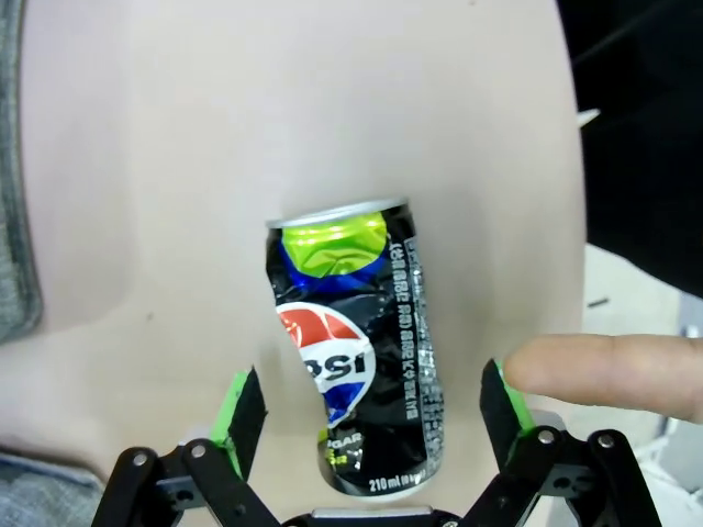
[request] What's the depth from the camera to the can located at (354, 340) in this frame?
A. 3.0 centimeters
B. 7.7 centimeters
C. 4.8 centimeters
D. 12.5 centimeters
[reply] D. 12.5 centimeters
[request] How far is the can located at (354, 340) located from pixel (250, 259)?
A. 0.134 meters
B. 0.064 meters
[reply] B. 0.064 meters
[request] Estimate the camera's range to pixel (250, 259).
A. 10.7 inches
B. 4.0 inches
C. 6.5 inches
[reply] C. 6.5 inches
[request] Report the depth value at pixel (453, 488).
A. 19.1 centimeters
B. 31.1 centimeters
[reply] A. 19.1 centimeters
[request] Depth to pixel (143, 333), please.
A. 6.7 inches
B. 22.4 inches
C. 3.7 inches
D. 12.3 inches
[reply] A. 6.7 inches
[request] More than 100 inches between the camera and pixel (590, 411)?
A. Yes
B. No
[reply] B. No
